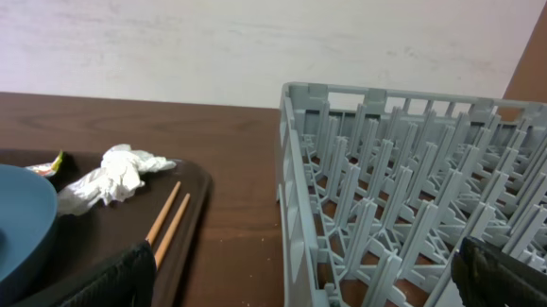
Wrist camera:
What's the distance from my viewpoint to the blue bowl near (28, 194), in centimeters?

28.7cm

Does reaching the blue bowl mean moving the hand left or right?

Left

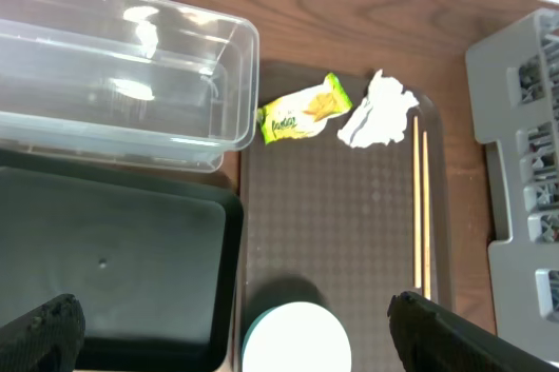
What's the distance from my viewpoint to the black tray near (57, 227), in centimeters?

34.8cm

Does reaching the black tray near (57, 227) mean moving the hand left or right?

Left

